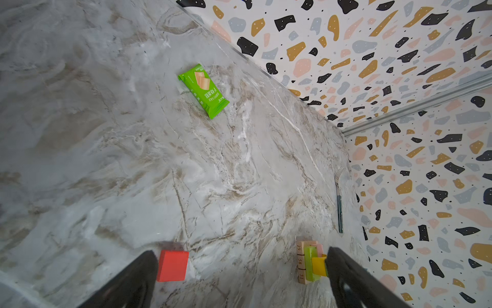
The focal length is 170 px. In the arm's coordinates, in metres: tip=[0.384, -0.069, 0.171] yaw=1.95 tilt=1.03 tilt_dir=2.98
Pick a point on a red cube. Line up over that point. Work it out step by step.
Red cube: pixel (172, 266)
Spot straight below the gripper: (153, 247)
Gap right in the image ≈ 0.020 m
Gap up in the image ≈ -0.020 m
Image right, in the arm's axes = (cos(yaw), sin(yaw)) = (cos(1.95), sin(1.95)) = (-0.370, 0.929)
Image up, in the arm's axes = (-sin(yaw), cos(yaw)) = (-0.929, -0.370)
Move = gap right · image right + gap up · image up = 0.020 · (-0.370, 0.929) + (-0.020) · (-0.929, -0.370) = (0.011, 0.026) m
New position = tip + move = (0.384, -0.069) + (0.011, 0.026) = (0.395, -0.043) m
Distance to move = √(0.011² + 0.026²) = 0.028 m
Lined up before the move (within 0.02 m)? 0.028 ≥ 0.02, so no
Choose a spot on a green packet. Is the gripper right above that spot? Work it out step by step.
Green packet: pixel (203, 90)
Spot straight below the gripper: (153, 247)
Gap right in the image ≈ 0.036 m
Gap up in the image ≈ 0.227 m
Image right, in the arm's axes = (cos(yaw), sin(yaw)) = (cos(1.95), sin(1.95)) = (-0.370, 0.929)
Image up, in the arm's axes = (-sin(yaw), cos(yaw)) = (-0.929, -0.370)
Move = gap right · image right + gap up · image up = 0.036 · (-0.370, 0.929) + 0.227 · (-0.929, -0.370) = (-0.224, -0.051) m
New position = tip + move = (0.384, -0.069) + (-0.224, -0.051) = (0.160, -0.120) m
Distance to move = √((-0.224)² + (-0.051)²) = 0.230 m
Lined up (within 0.02 m)? 0.230 ≥ 0.02, so no
